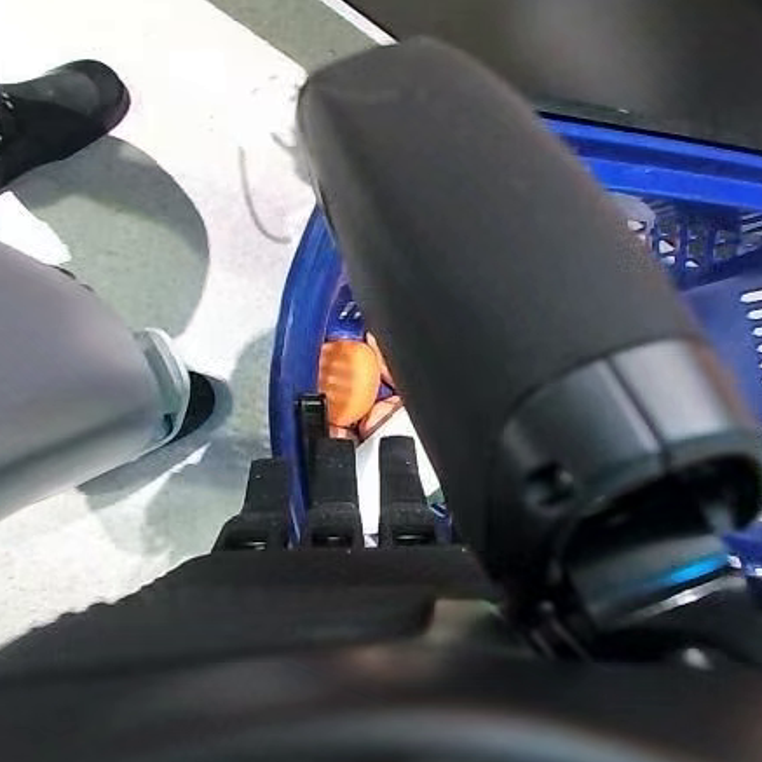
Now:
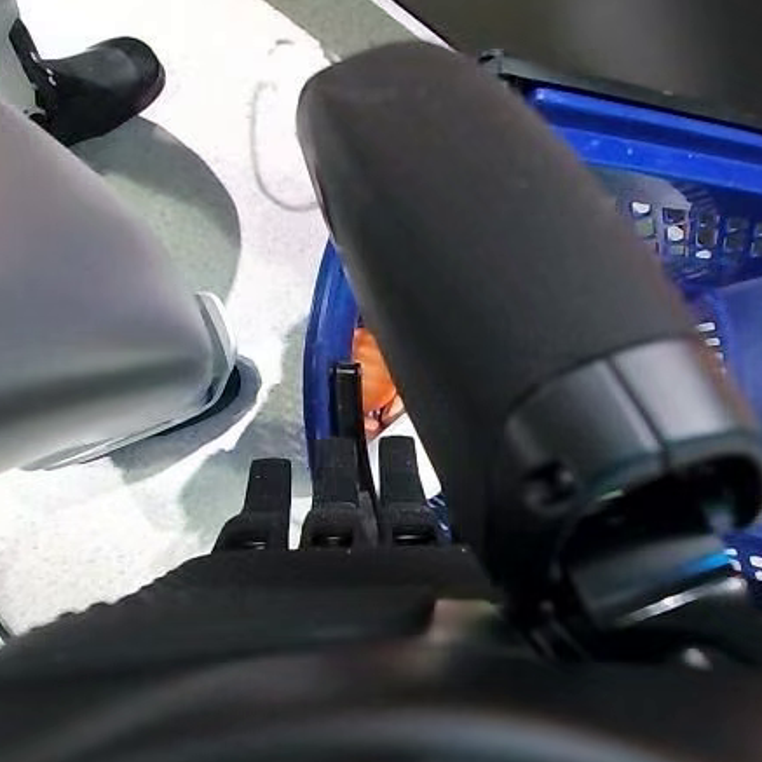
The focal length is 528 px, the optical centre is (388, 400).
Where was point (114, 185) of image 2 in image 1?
[74, 205]
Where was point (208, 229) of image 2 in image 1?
[175, 245]
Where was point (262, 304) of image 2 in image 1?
[234, 319]
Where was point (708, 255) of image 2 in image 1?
[672, 261]
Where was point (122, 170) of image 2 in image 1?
[83, 189]
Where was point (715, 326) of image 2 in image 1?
hidden
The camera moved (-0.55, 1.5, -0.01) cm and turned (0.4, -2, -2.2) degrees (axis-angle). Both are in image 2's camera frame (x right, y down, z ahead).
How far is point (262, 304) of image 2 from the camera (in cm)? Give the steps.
In image 1: (234, 319)
Lens distortion: small
With the camera's turn undone = (234, 319) rotated by (-0.4, 2, 2.2) degrees = (257, 318)
Parallax in y = 318 - 304 = 14 px
Pixels from centre = 318 - 400 = -82 px
Depth = (focal length * move down - pixels from centre * move ahead) / parallax = (528 * 1.5 - (-82) * (-0.01)) / 14 = (792 - 0.82) / 14 = 791.18 / 14 = 56.5 cm
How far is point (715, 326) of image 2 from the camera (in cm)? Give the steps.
In image 1: hidden, so can't triangulate
Depth: about 50.4 cm
